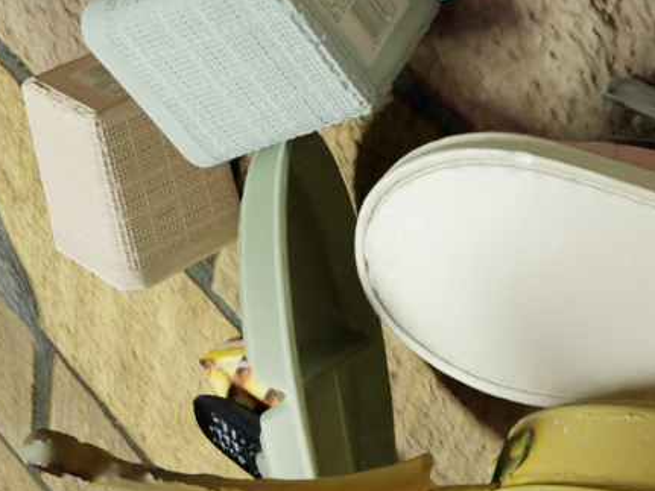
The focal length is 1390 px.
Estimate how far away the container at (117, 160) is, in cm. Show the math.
Edges: (24, 81), (230, 244)
Real size ~ 15.2 cm
Apparent size = sqrt((230 - 24)**2 + (244 - 81)**2) = 263 px
Depth = focal length * real size / apparent size = 1390 * 15.2 / 263 = 80.3 cm
